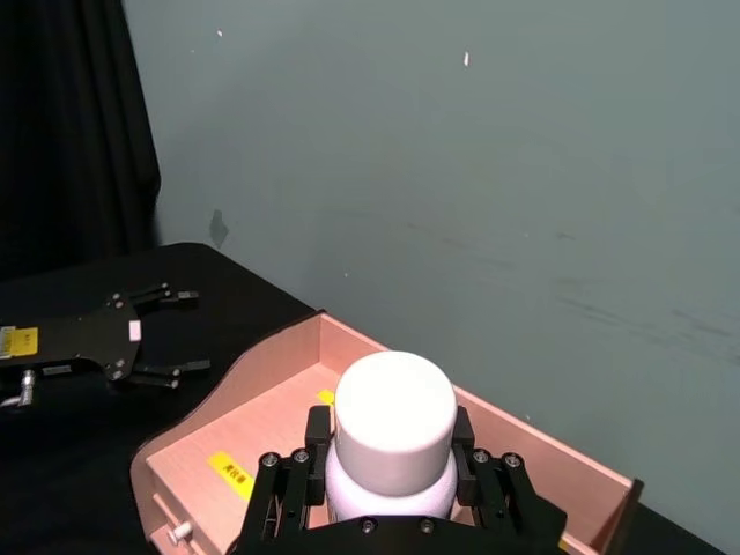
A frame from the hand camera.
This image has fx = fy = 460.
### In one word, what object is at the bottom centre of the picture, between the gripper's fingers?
Bottle

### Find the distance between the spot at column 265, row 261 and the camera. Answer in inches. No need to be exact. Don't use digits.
thirty-one inches

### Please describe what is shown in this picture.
A black gripper holds a white bottle above a light pinkish wooden organizer on a black-covered surface, with another black gripper to the left and a grey wall behind.

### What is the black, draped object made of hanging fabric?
A curtain

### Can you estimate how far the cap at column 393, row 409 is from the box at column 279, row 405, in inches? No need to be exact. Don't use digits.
eleven inches

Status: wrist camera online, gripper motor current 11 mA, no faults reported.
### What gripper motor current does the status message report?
11 mA

